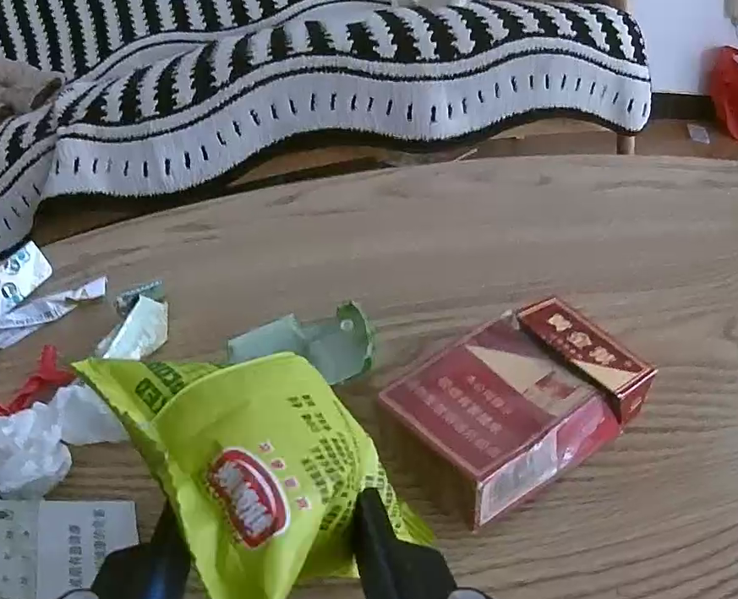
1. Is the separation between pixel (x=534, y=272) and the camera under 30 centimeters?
yes
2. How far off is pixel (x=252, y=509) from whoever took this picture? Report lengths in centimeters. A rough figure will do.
approx. 9 centimeters
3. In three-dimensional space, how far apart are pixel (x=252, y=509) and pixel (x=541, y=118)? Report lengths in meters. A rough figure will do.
approx. 0.90 meters
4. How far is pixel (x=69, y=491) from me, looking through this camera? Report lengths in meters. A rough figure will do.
approx. 0.18 meters
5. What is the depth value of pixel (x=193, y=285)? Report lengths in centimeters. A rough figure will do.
approx. 29 centimeters
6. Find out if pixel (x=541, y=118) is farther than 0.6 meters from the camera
yes
